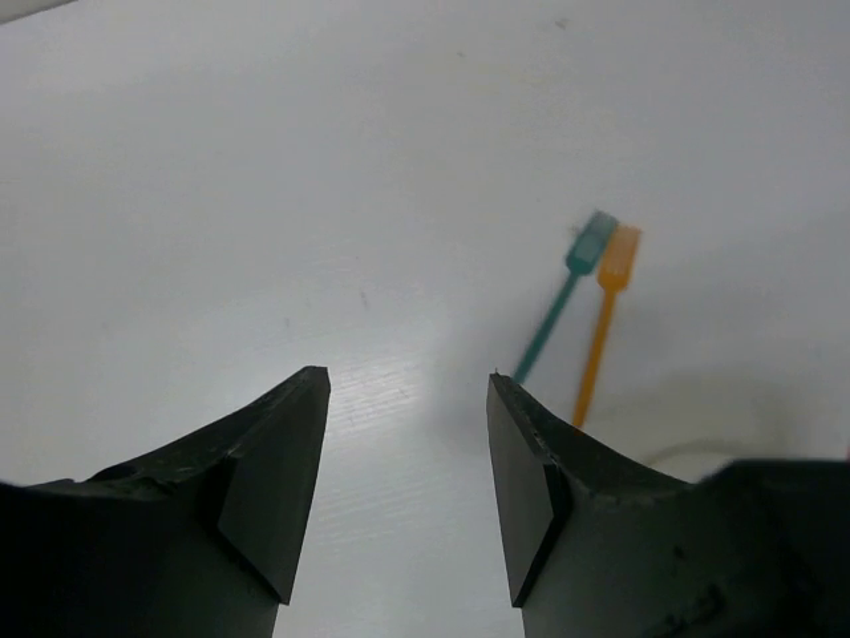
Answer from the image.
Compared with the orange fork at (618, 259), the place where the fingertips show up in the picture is lower.
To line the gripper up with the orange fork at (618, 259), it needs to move 14.7 cm right.
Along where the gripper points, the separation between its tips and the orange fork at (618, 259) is 20.0 cm.
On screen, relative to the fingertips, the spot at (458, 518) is lower.
